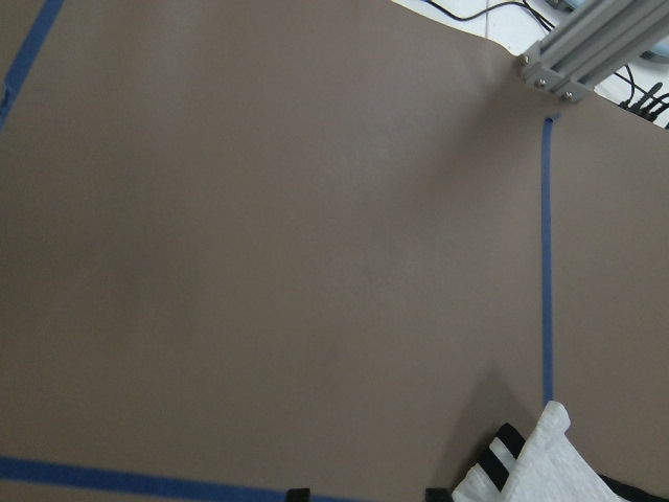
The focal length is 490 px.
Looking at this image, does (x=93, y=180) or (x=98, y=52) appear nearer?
(x=93, y=180)

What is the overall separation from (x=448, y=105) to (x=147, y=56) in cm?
23.8

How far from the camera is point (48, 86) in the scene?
0.292 metres

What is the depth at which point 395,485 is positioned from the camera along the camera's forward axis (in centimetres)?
29.8

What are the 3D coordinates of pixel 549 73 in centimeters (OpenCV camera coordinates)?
(19.2, -16.2, 43.6)

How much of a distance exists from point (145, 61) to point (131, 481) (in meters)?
0.255

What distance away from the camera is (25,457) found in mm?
235

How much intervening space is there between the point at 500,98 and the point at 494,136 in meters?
0.042

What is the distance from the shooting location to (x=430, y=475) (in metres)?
0.309

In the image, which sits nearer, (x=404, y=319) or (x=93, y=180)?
(x=93, y=180)

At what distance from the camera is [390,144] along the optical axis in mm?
375

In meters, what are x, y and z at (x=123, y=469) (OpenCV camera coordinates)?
(-0.108, 0.110, 0.249)

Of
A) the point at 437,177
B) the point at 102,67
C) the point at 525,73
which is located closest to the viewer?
the point at 102,67

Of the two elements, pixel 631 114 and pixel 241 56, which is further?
pixel 631 114

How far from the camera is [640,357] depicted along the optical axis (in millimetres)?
407

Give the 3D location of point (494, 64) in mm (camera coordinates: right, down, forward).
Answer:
(147, -175, 447)

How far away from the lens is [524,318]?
14.69 inches

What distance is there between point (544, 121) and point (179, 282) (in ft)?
1.168

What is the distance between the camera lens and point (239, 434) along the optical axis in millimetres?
274

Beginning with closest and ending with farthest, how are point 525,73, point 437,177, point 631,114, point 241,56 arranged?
point 241,56 → point 437,177 → point 525,73 → point 631,114

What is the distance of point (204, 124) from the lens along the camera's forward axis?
0.322m

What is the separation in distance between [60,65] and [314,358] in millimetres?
239

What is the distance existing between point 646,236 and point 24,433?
1.655ft
